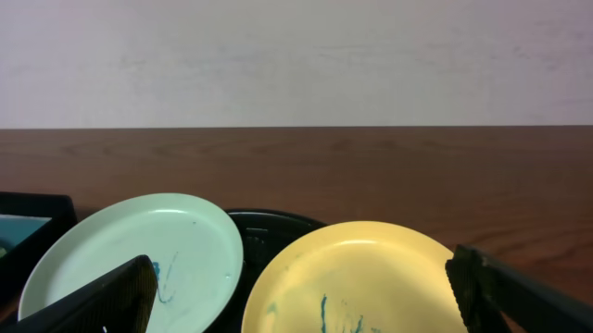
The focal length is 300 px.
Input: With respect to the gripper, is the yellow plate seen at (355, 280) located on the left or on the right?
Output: right
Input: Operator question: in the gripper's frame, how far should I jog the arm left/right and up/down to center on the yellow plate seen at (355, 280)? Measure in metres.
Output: right by 0.054 m / down by 0.132 m
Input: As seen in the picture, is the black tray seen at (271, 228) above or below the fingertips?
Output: above
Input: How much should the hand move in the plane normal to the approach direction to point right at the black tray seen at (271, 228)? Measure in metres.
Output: left by 0.028 m / down by 0.143 m
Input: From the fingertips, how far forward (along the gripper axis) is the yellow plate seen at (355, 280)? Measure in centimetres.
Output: 12.8 cm
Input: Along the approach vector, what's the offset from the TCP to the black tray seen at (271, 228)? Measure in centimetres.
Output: 21.9 cm
